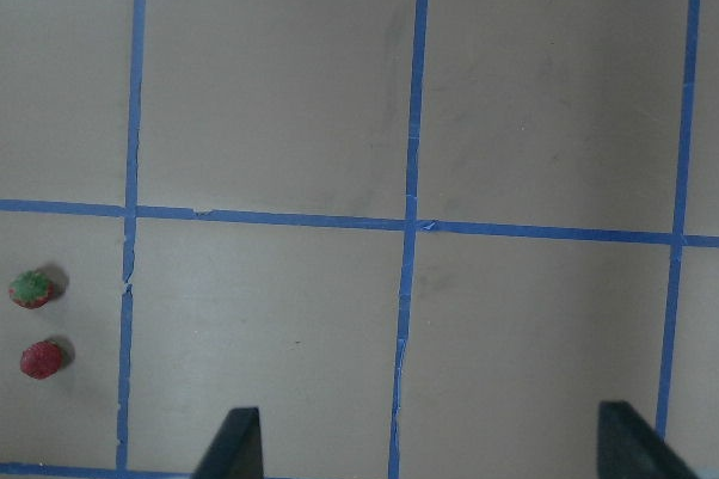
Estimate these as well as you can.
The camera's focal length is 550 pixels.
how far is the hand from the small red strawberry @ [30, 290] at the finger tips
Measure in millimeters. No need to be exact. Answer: 425 mm.
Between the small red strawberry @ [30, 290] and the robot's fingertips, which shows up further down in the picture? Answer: The robot's fingertips.
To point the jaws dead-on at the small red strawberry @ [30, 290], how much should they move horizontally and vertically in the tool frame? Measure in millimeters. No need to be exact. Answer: Left: 308 mm, down: 33 mm.
